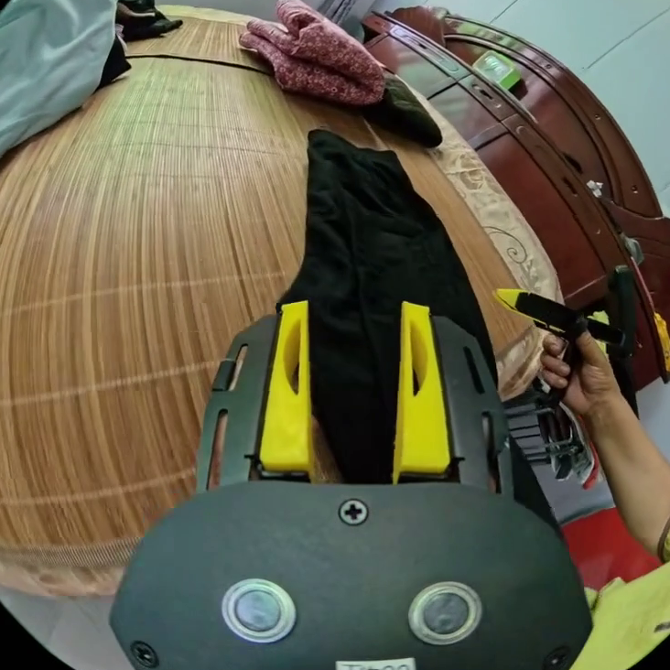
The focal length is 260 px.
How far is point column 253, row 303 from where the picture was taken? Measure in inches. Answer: approx. 9.6 inches
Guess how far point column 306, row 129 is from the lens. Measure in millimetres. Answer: approx. 417 millimetres
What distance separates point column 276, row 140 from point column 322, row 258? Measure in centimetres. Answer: approx. 27.2 centimetres
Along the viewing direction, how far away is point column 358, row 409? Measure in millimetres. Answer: approx. 234 millimetres
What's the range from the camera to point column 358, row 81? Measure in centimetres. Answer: approx. 47.2 centimetres
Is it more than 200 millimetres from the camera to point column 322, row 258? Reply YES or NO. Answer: YES
